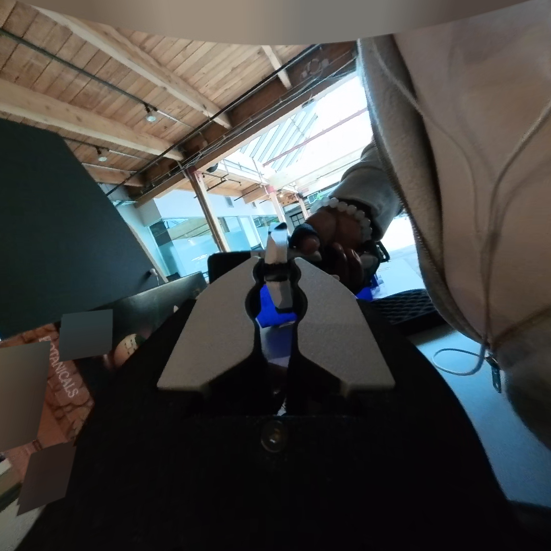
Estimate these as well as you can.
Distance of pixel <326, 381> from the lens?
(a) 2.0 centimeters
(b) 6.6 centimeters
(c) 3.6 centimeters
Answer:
(b) 6.6 centimeters
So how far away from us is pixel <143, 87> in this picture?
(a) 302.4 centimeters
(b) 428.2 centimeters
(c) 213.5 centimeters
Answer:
(a) 302.4 centimeters
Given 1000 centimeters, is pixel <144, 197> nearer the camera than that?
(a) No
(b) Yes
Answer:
(b) Yes
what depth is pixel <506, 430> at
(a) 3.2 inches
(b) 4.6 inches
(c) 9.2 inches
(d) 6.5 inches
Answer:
(d) 6.5 inches
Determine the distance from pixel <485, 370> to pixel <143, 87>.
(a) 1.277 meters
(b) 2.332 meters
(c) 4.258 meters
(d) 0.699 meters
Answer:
(c) 4.258 meters
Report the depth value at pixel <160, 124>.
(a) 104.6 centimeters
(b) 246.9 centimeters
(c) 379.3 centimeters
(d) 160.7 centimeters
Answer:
(c) 379.3 centimeters
